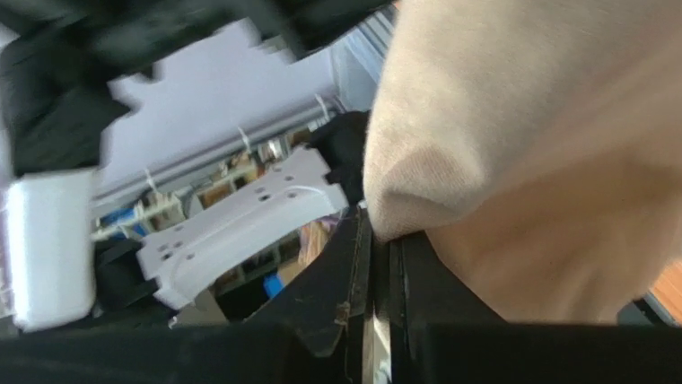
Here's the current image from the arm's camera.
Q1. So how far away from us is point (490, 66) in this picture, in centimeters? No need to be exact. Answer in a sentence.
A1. The camera is separated from point (490, 66) by 11 cm.

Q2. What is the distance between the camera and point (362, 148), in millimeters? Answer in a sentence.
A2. The range from the camera to point (362, 148) is 574 mm.

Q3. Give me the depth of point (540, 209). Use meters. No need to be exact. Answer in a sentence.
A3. Looking through the camera, point (540, 209) is about 0.16 m away.

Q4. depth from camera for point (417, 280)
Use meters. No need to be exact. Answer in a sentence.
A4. The z-distance from the camera to point (417, 280) is 0.09 m.

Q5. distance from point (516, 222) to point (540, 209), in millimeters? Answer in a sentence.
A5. Taking depth into account, point (516, 222) and point (540, 209) are 10 mm apart.

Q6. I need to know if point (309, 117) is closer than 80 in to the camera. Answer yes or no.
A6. Yes.

